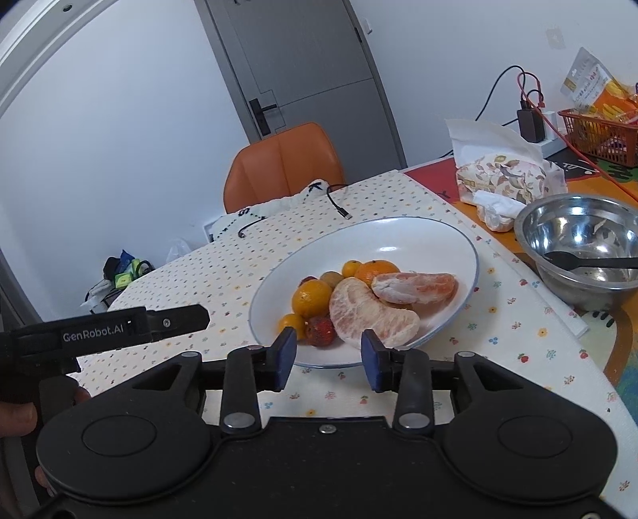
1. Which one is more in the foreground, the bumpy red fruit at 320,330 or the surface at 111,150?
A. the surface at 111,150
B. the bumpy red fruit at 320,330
B. the bumpy red fruit at 320,330
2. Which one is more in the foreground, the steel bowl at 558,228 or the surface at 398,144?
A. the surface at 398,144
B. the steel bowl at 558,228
B. the steel bowl at 558,228
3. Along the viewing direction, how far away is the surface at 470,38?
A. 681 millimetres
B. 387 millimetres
A. 681 millimetres
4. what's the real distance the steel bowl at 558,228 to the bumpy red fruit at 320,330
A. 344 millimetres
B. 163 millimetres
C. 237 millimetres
C. 237 millimetres
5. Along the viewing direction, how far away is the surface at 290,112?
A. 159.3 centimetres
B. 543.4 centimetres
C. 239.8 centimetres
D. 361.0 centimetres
A. 159.3 centimetres
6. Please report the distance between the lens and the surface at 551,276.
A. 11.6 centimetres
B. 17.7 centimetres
B. 17.7 centimetres
